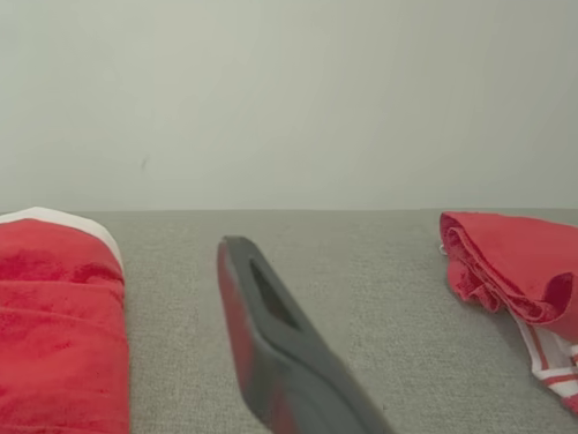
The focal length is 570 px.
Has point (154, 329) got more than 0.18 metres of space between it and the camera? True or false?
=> true
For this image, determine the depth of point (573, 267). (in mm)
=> Looks like 379 millimetres.
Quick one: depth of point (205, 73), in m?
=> Looks like 0.647 metres.
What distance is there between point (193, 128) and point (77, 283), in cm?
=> It's about 38.9 centimetres.
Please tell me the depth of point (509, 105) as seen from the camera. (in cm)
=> Around 68.1 centimetres.
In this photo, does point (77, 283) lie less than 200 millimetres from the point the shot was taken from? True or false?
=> false
